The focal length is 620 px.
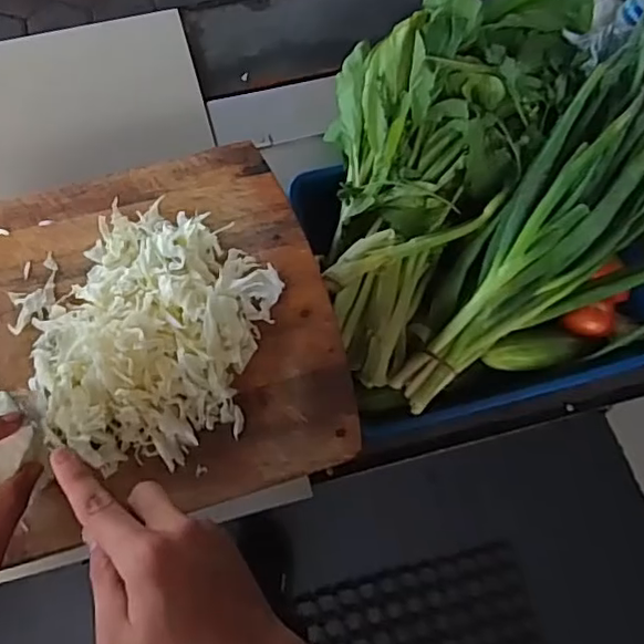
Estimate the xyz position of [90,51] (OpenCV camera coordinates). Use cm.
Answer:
(-28.9, -33.6, 69.4)

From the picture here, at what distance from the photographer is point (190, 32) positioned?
73.4 cm

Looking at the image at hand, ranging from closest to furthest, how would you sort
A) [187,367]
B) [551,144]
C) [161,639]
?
[161,639], [187,367], [551,144]

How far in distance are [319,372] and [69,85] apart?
1.570 ft

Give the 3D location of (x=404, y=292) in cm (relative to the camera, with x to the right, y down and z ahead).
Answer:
(7.0, -3.3, 60.8)

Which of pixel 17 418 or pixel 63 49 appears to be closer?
pixel 17 418

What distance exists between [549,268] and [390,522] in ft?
3.411

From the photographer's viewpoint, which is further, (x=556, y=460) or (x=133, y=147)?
(x=556, y=460)

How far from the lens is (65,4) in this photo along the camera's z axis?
1684mm

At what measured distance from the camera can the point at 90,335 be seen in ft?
1.501

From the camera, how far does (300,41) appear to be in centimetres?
76.2

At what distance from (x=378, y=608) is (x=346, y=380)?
41.22 inches

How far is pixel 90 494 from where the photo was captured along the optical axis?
358mm

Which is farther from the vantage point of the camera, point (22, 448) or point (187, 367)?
point (187, 367)

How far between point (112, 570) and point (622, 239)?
52.8cm

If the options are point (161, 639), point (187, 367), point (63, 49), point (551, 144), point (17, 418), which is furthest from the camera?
point (63, 49)

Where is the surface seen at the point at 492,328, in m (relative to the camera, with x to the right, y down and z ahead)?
(0.147, -0.003, 0.617)

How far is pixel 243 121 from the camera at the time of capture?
71.5cm

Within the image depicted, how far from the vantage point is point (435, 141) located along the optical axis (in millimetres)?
630

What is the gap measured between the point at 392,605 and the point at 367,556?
0.123m

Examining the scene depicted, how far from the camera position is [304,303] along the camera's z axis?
522mm

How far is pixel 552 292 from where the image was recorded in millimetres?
623

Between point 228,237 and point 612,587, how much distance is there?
1.171 meters
